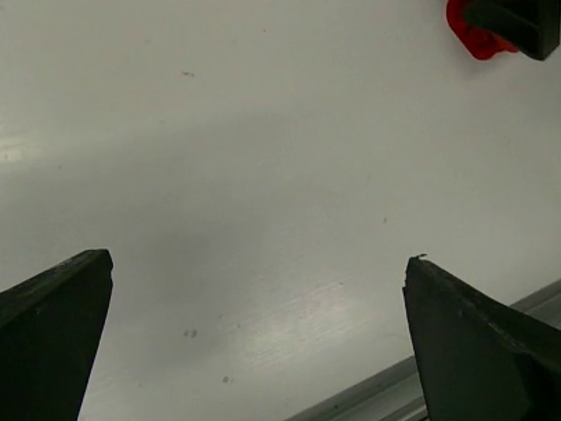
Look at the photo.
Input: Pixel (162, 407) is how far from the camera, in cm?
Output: I'd estimate 33.1 cm.
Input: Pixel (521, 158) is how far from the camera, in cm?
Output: I'd estimate 47.1 cm.
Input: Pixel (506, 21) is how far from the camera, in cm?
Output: I'd estimate 37.3 cm.
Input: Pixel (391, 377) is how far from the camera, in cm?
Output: I'd estimate 41.6 cm.
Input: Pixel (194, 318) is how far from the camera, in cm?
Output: I'd estimate 33.9 cm.
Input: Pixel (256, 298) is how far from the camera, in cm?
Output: I'd estimate 35.8 cm.
